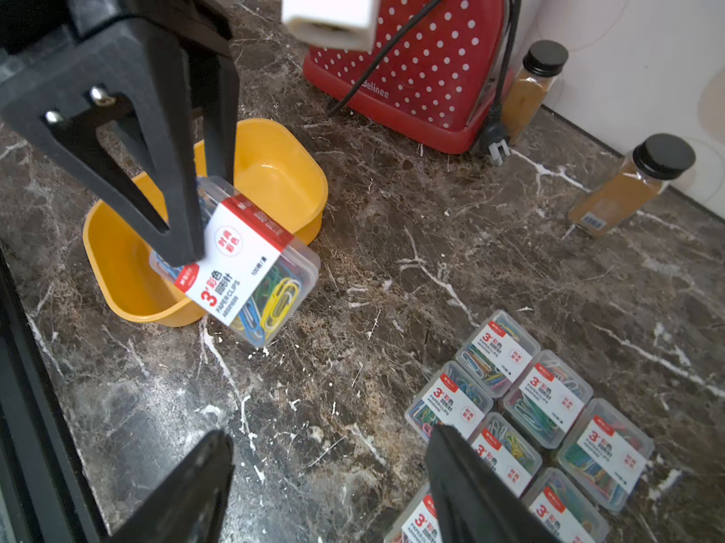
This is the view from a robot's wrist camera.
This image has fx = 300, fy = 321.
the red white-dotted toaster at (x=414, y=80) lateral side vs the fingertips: Right
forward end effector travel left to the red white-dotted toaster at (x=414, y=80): 0.358 meters
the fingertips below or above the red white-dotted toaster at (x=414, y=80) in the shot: Below
